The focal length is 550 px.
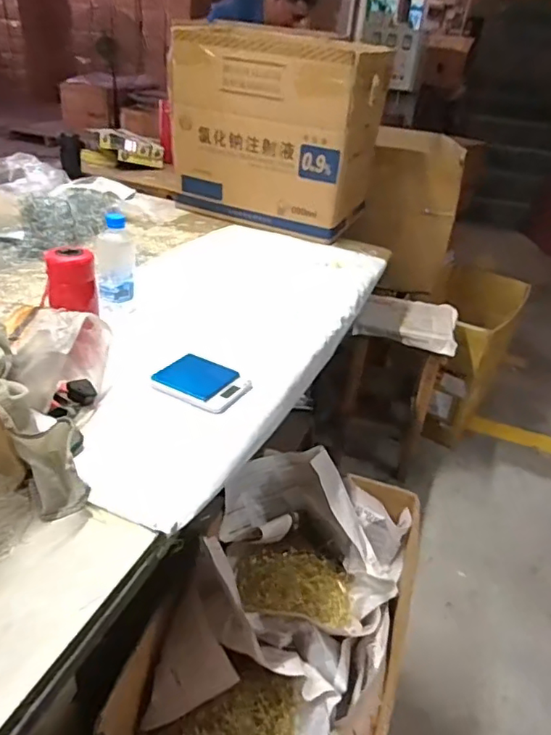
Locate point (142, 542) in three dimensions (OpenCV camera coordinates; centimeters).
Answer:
(-13.6, 17.9, 56.1)

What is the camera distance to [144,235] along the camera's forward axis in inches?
54.60

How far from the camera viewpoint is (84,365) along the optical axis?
0.773 metres

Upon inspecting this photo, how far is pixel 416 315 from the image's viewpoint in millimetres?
1659

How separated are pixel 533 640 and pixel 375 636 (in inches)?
25.05

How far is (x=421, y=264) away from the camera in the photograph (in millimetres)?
1963

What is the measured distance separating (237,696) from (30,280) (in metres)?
0.853

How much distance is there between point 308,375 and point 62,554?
499 mm

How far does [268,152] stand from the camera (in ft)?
4.919

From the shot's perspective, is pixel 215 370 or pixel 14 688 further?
pixel 215 370

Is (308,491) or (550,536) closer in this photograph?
(308,491)

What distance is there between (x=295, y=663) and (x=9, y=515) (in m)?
0.446

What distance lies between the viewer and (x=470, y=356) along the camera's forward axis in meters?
1.822

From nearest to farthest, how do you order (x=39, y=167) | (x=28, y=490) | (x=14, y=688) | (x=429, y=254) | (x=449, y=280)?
1. (x=14, y=688)
2. (x=28, y=490)
3. (x=39, y=167)
4. (x=429, y=254)
5. (x=449, y=280)

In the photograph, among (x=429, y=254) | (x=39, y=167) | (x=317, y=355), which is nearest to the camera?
(x=317, y=355)

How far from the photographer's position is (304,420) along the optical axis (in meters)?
1.652

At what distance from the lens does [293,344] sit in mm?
1023

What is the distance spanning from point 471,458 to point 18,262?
1582 mm

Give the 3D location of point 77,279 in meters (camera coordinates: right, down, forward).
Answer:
(-0.282, -0.125, 0.780)

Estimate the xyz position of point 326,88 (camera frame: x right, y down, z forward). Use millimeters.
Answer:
(126, -687, 1349)

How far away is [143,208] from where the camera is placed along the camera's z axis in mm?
1600

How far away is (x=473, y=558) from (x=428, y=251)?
1.025 meters

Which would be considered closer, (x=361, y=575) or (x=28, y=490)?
(x=28, y=490)
